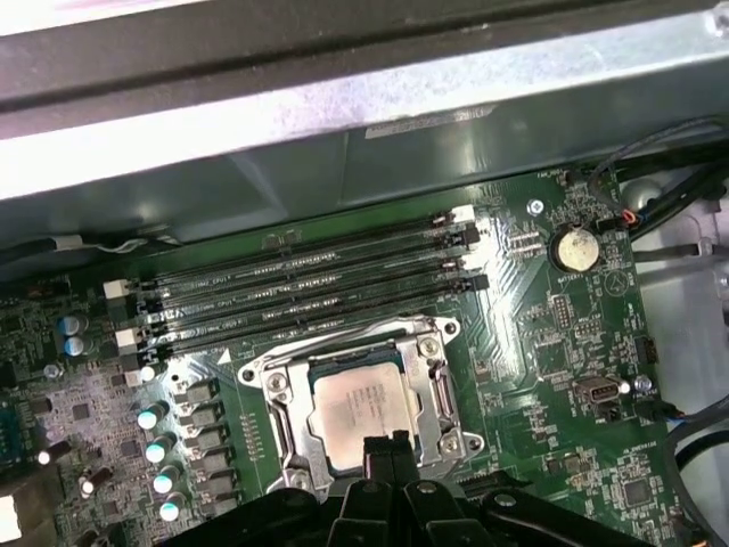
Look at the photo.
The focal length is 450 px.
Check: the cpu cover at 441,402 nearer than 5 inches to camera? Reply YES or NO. NO.
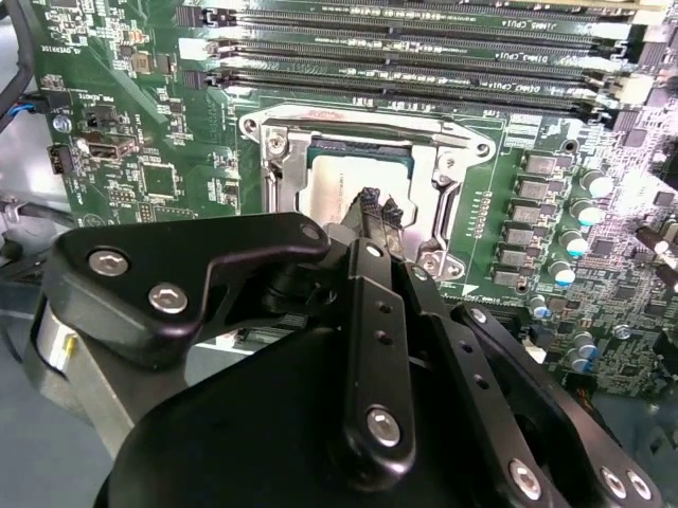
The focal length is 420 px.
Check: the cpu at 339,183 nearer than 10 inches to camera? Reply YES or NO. YES.
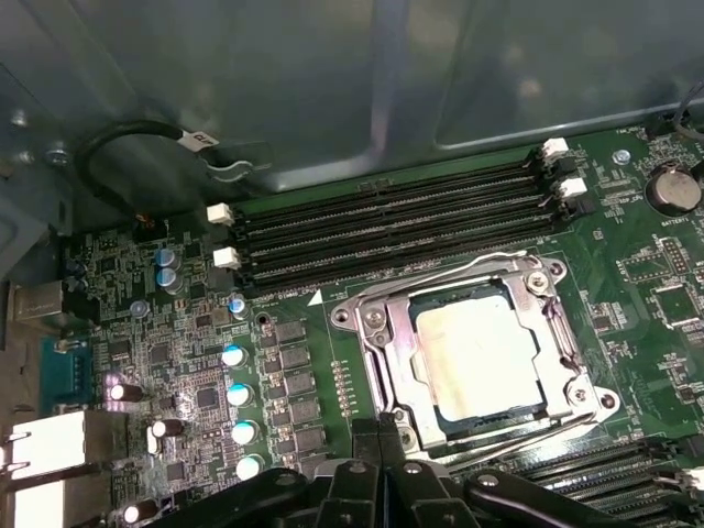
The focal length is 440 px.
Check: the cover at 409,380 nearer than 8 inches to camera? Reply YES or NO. YES.
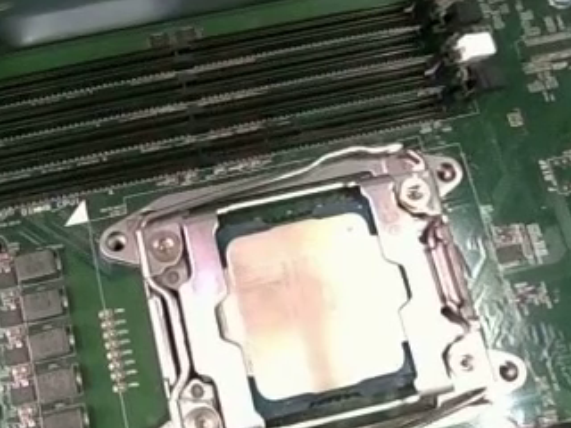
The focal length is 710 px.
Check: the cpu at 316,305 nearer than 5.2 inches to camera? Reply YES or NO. NO.
